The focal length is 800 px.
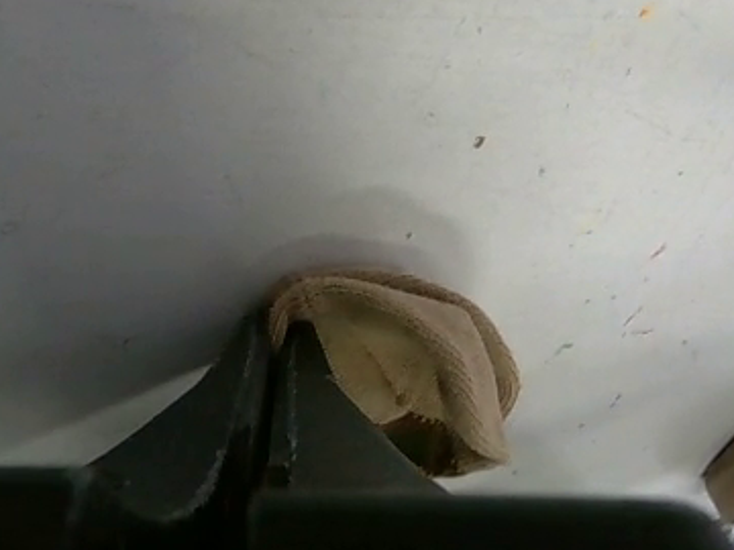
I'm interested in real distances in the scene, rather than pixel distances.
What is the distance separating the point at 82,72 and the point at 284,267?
2.24 inches

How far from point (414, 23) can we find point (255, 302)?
0.188 ft

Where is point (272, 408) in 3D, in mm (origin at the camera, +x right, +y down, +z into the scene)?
(-13, 18, 110)

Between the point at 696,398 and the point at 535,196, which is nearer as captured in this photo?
the point at 535,196

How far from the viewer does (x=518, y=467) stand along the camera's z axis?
0.928ft

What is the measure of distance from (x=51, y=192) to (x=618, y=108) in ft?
0.405

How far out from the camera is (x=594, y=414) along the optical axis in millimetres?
293

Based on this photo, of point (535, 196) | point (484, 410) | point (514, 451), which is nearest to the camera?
point (484, 410)

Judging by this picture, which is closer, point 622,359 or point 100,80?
point 100,80

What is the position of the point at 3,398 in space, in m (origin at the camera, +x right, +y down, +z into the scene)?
(-0.059, 0.020, 0.126)

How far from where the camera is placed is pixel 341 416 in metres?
0.097

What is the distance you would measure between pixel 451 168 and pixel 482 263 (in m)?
0.036

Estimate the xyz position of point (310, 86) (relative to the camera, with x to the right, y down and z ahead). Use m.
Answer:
(-0.009, -0.029, 0.123)

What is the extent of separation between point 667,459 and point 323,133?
318mm

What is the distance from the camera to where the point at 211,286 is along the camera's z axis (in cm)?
13.8

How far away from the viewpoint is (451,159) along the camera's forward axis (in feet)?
0.508

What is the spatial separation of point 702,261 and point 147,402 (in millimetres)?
188

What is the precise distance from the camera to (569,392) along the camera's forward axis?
265mm

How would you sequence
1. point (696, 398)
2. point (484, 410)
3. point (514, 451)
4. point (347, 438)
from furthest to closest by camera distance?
point (696, 398) → point (514, 451) → point (484, 410) → point (347, 438)

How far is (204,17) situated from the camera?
105mm

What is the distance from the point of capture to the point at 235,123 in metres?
0.119

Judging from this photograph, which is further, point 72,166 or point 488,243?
point 488,243

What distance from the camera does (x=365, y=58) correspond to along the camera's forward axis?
126 millimetres
